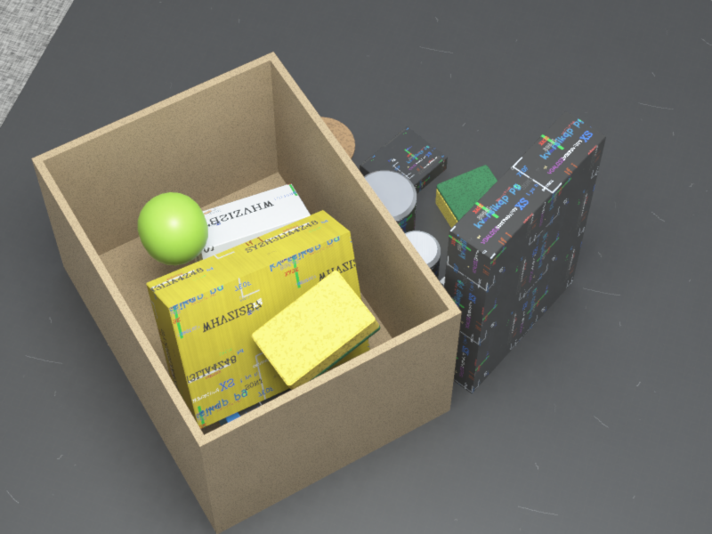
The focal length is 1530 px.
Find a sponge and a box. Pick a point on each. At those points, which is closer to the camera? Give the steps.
Sponge: at (316, 331), depth ~ 159.8 cm
Box: at (408, 159), depth ~ 190.9 cm
Depths: 159.8 < 190.9
Closer to the camera: sponge
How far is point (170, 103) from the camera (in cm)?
171.0
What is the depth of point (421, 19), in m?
2.067
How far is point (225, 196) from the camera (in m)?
1.907
